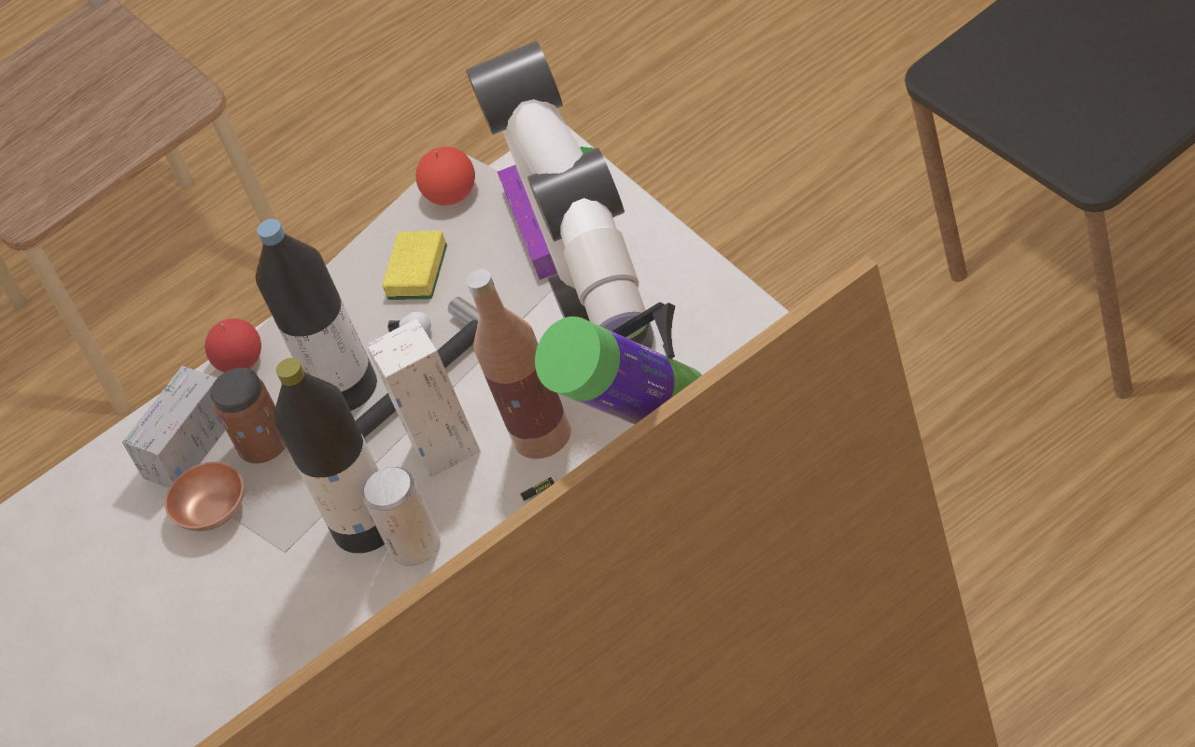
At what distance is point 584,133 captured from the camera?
17.102 feet

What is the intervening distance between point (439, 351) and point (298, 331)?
20.7cm

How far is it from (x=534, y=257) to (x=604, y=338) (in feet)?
1.958

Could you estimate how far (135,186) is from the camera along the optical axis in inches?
213.00

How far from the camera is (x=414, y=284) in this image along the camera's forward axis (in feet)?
12.642

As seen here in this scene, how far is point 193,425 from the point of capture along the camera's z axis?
3745 mm

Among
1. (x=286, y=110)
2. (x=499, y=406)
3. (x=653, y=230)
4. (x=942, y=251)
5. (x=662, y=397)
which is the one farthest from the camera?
(x=286, y=110)

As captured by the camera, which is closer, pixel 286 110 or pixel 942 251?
pixel 942 251

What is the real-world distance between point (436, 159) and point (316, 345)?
0.386 m

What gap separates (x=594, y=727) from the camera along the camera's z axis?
3.536 metres

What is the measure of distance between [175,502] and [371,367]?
307 mm

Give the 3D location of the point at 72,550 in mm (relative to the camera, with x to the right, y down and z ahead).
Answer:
(-675, 227, 3736)

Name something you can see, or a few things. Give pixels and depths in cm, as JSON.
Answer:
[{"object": "bowl", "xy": [204, 496], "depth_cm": 373.4}, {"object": "sponge", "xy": [414, 265], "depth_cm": 387.5}]

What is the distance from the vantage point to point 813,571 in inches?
142.93

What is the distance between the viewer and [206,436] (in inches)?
148.60

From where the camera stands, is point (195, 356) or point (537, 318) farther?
point (195, 356)

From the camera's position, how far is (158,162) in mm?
5437

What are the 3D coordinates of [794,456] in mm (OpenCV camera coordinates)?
(235, 99, 3475)
